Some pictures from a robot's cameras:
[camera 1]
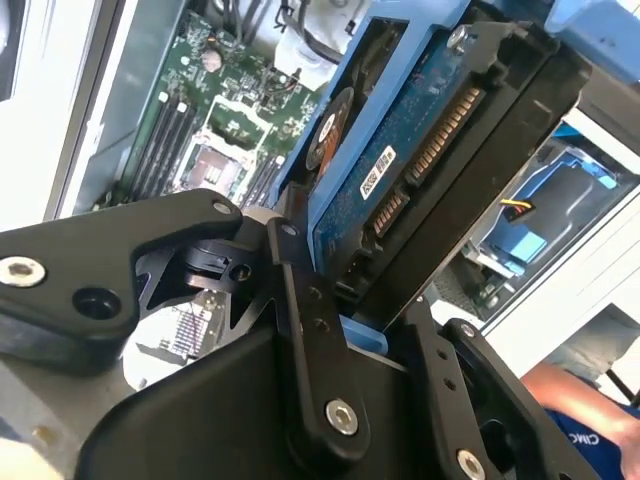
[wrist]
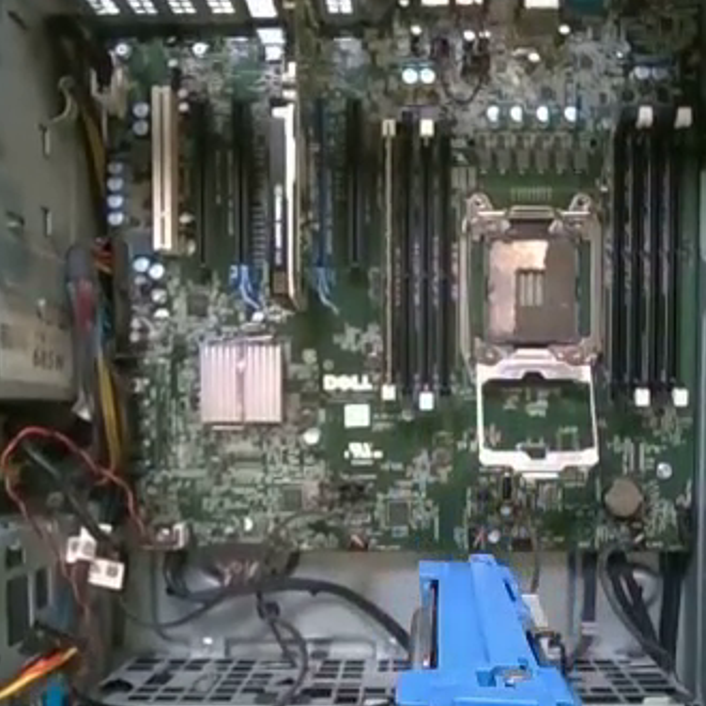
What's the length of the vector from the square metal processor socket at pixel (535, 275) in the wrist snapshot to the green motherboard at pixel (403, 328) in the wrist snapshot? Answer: ~3.1 inches
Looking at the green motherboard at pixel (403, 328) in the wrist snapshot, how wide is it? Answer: ~12.4 inches
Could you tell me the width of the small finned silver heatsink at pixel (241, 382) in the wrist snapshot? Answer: ~1.8 inches
